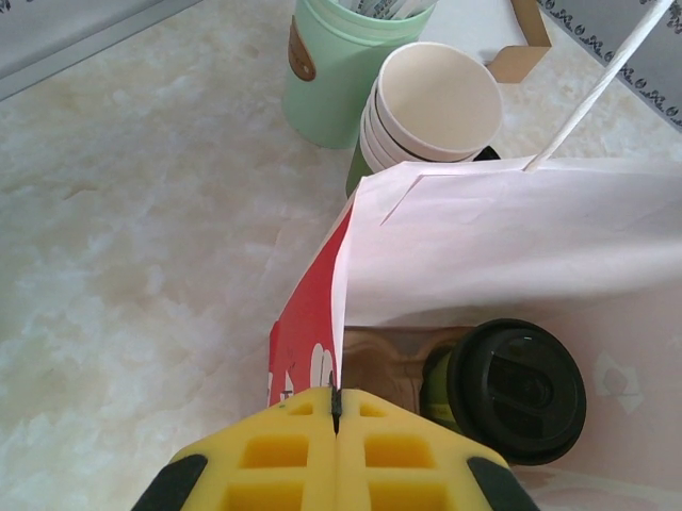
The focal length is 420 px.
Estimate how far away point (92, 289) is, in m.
0.34
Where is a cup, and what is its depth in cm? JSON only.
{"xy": [439, 100], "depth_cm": 31.4}
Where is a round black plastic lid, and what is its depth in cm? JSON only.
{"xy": [515, 382], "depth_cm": 25.0}
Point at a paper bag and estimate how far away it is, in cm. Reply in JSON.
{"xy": [567, 247], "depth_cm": 20.4}
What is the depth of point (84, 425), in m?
0.31
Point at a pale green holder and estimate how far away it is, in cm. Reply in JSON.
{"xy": [348, 45], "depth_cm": 30.4}
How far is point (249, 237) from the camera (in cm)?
38.0
